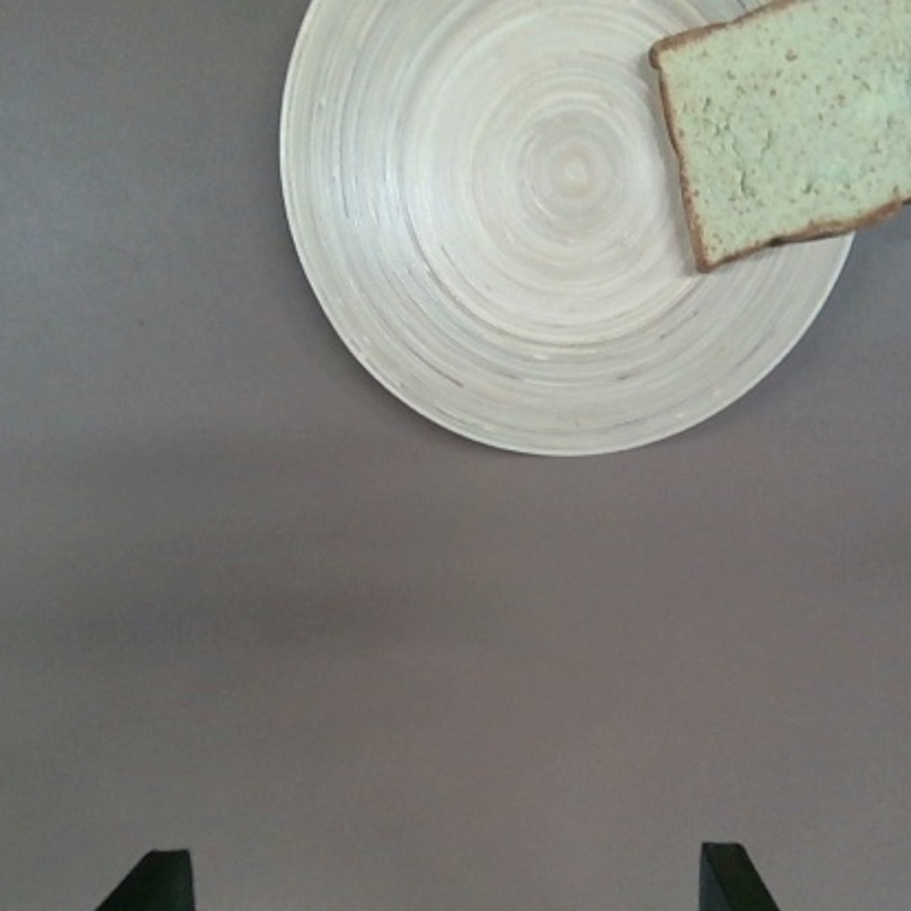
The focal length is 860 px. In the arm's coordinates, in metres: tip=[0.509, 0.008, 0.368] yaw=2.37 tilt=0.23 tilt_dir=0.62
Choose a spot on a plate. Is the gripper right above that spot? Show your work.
Plate: pixel (486, 215)
Spot straight below the gripper: (512, 450)
Gap right in the image ≈ -0.012 m
Gap up in the image ≈ 0.135 m
Image right, in the arm's axes = (cos(yaw), sin(yaw)) = (cos(2.37), sin(2.37)) = (-0.717, 0.697)
Image up, in the arm's axes = (-sin(yaw), cos(yaw)) = (-0.697, -0.717)
Move = gap right × image right + gap up × image up = -0.012 × (-0.717, 0.697) + 0.135 × (-0.697, -0.717) = (-0.085, -0.105) m
New position = tip + move = (0.509, 0.008) + (-0.085, -0.105) = (0.424, -0.097) m
Distance to move = √((-0.085)² + (-0.105)²) = 0.135 m
Lined up (within 0.02 m)? 0.135 ≥ 0.02, so no
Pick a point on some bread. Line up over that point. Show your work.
Bread: pixel (819, 115)
Spot straight below the gripper: (512, 450)
Gap right in the image ≈ 0.157 m
Gap up in the image ≈ 0.176 m
Image right, in the arm's axes = (cos(yaw), sin(yaw)) = (cos(2.37), sin(2.37)) = (-0.717, 0.697)
Image up, in the arm's axes = (-sin(yaw), cos(yaw)) = (-0.697, -0.717)
Move = gap right × image right + gap up × image up = 0.157 × (-0.717, 0.697) + 0.176 × (-0.697, -0.717) = (-0.235, -0.017) m
New position = tip + move = (0.509, 0.008) + (-0.235, -0.017) = (0.274, -0.009) m
Distance to move = √((-0.235)² + (-0.017)²) = 0.236 m
Lined up before the move (within 0.02 m)? 0.236 ≥ 0.02, so no
